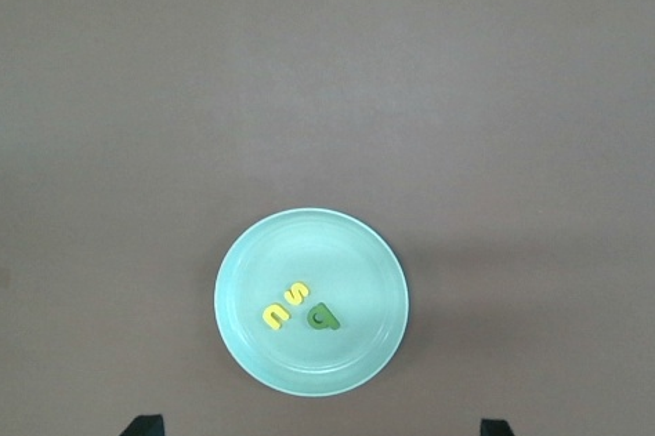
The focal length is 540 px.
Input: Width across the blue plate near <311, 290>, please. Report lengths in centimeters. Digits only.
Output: 19.9
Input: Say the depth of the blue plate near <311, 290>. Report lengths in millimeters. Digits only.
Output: 565
